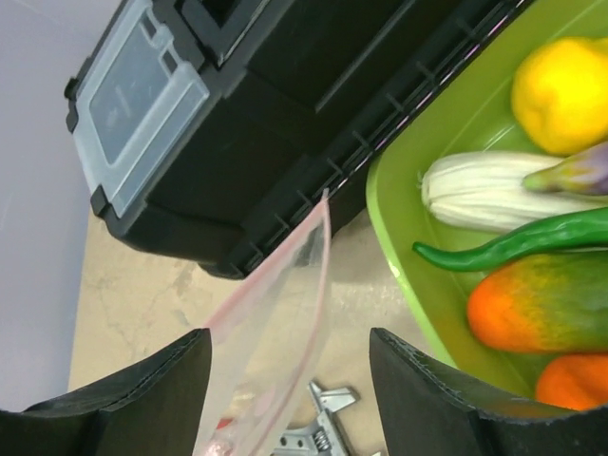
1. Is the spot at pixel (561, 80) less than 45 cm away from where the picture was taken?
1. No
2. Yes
2
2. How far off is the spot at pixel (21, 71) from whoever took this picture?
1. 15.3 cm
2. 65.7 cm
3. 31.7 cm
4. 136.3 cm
2
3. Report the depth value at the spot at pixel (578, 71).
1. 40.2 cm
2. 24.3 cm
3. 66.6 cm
2
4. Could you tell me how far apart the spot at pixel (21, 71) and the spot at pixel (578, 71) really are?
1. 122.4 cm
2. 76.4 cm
2
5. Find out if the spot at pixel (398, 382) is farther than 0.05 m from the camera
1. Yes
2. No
1
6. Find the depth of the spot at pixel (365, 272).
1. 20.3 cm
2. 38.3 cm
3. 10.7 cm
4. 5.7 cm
2
